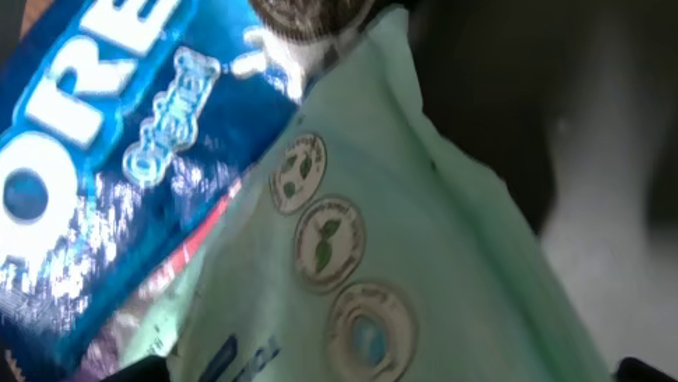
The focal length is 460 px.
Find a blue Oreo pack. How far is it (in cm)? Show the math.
Pixel: (115, 129)
Edges: (6, 66), (190, 229)
Size in the image = sqrt((190 - 6)^2 + (229 - 66)^2) = 246 px
Real size ≈ 5.6 cm
Distance = focal length * real size / size in the image = 460 * 5.6 / 246 = 10.5 cm
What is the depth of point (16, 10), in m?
0.109
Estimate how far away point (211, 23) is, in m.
0.100
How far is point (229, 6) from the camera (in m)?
0.100
